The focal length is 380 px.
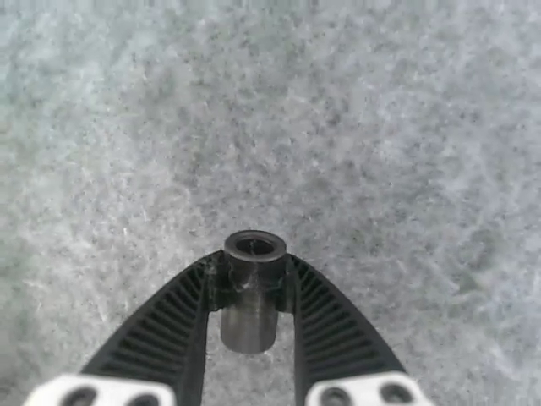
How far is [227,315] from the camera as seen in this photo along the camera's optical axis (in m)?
0.118

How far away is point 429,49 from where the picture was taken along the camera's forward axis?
0.125m

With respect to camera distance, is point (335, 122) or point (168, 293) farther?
point (335, 122)

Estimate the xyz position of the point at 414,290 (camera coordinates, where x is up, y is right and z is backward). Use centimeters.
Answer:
(-3.1, 4.9, -13.7)

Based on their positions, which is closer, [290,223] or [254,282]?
[254,282]

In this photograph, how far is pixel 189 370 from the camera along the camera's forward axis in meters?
0.084

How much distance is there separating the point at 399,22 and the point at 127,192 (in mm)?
113

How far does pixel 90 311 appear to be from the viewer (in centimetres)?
15.6

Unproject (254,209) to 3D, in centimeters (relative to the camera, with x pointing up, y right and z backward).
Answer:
(-0.2, -0.9, -14.0)

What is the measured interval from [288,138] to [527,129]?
0.257 ft

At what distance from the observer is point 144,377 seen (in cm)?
7.8

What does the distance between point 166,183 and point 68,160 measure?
39mm

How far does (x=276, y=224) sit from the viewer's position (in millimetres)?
140

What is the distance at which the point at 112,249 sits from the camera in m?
0.149

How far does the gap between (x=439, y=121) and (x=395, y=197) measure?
0.029 meters

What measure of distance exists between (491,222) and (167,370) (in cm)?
11.2

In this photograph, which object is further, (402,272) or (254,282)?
(402,272)

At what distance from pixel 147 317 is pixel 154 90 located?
0.083 meters

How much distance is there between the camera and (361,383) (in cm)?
7.6

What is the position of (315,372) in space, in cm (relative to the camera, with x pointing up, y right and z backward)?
(-3.6, 0.8, -8.2)

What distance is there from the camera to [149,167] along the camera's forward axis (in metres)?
0.142
